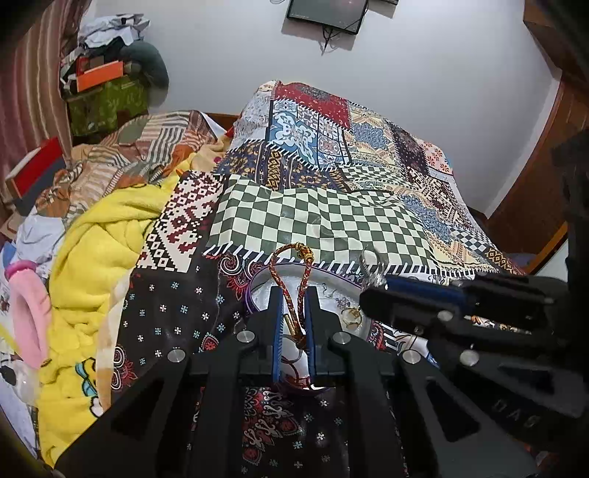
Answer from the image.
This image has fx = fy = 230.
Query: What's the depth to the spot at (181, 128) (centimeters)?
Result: 69.9 cm.
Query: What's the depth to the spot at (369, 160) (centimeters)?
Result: 51.7 cm.
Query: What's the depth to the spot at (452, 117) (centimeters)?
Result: 115.3 cm.
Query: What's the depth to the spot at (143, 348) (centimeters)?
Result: 13.8 cm.
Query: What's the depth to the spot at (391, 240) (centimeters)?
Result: 23.6 cm.
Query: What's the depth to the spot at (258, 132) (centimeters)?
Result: 43.8 cm.
